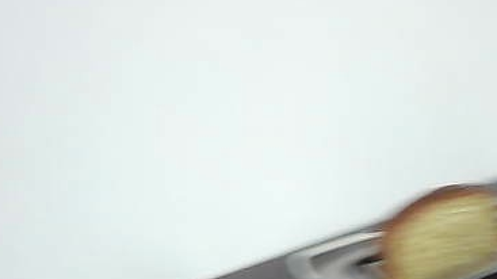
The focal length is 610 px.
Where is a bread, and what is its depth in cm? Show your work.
Pixel: (444, 237)
Edges: (422, 196), (461, 277)
Apparent span = √((461 − 422)² + (277 − 196)²) = 90 px
Real span ≈ 6.4 cm
Distance from the camera = focal length × real span / apparent span = 610 × 6.4 / 90 = 43.4 cm
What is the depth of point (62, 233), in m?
0.757
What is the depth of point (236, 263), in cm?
85.6
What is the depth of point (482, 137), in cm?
94.0
